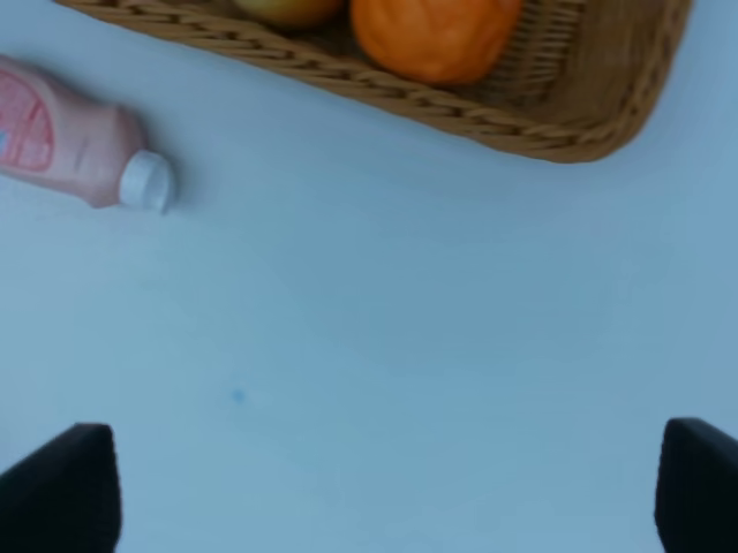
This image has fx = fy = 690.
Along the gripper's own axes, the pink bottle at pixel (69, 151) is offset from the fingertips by 14.3 cm to the left, 0.5 cm up and 22.9 cm forward.
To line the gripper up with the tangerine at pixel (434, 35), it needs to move 2.3 cm to the right.
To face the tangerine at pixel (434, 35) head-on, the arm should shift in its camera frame up.
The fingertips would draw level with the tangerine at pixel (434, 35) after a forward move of 19.7 cm.
